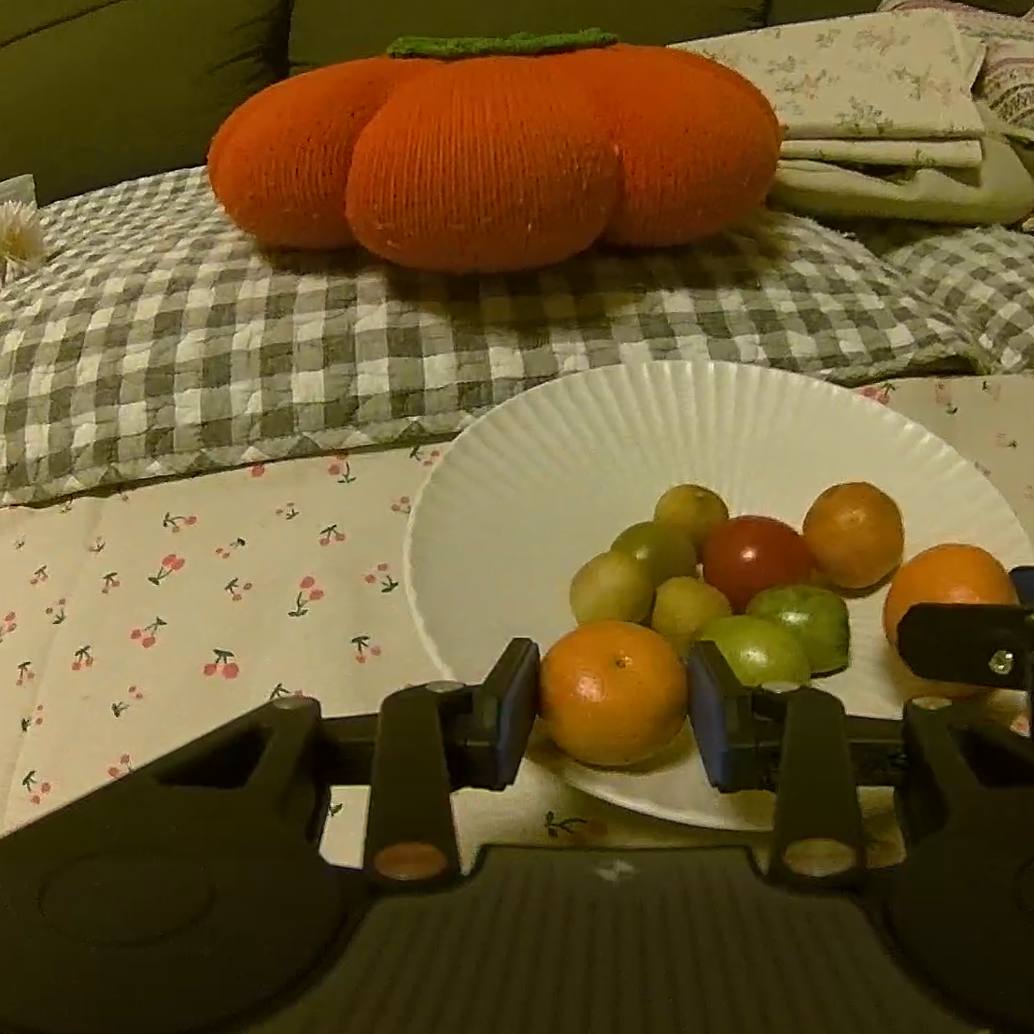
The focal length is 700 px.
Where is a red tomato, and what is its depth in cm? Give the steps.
Location: (755, 561)
Endpoints: (705, 578), (800, 537)
Apparent size = √((800 − 705)² + (578 − 537)²) = 103 px
True size ≈ 3.5 cm
Distance = focal length × true size ÷ apparent size = 700 × 3.5 ÷ 103 = 23.8 cm
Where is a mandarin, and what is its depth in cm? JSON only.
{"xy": [615, 692], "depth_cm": 13.6}
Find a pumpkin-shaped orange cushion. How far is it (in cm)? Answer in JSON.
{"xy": [493, 155], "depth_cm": 27.8}
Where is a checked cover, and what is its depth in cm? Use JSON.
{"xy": [157, 370], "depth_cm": 28.0}
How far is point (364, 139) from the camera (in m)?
0.275
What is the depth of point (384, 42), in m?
0.645
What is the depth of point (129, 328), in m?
0.286
